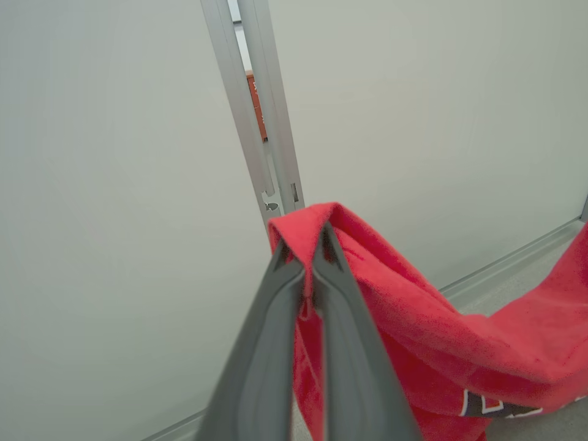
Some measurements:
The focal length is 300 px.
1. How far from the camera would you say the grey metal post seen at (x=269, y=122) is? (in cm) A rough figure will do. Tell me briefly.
Along the camera's viewing axis, the grey metal post seen at (x=269, y=122) is 42 cm out.
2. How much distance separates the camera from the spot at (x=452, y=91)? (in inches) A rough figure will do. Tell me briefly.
In camera coordinates, the spot at (x=452, y=91) has a depth of 19 in.
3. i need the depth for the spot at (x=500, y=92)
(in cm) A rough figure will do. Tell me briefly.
In this image, the depth of the spot at (x=500, y=92) is roughly 52 cm.
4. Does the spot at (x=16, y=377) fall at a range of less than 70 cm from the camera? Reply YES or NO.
YES
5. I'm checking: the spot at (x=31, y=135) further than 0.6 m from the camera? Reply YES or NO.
NO
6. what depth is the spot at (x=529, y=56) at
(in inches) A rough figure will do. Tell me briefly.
The depth of the spot at (x=529, y=56) is 20 in.
